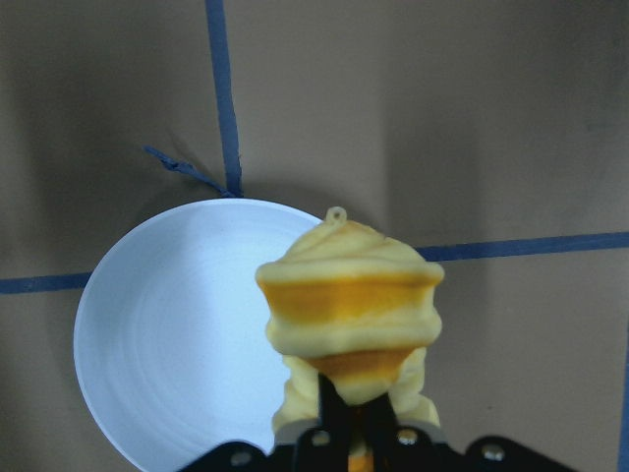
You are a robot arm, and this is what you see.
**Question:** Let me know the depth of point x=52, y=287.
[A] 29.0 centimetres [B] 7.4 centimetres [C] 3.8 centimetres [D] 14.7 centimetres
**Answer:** [A] 29.0 centimetres

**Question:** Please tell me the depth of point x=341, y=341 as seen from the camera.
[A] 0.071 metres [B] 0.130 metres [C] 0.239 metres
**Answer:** [B] 0.130 metres

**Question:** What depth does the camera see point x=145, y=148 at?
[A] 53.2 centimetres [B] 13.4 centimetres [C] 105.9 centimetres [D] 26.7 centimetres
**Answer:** [D] 26.7 centimetres

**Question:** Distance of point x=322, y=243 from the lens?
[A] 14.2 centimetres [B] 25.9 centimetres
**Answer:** [A] 14.2 centimetres

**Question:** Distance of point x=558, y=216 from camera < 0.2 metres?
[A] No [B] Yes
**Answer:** [A] No

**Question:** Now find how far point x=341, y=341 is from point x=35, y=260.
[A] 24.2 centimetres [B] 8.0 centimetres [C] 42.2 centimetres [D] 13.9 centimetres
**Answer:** [A] 24.2 centimetres

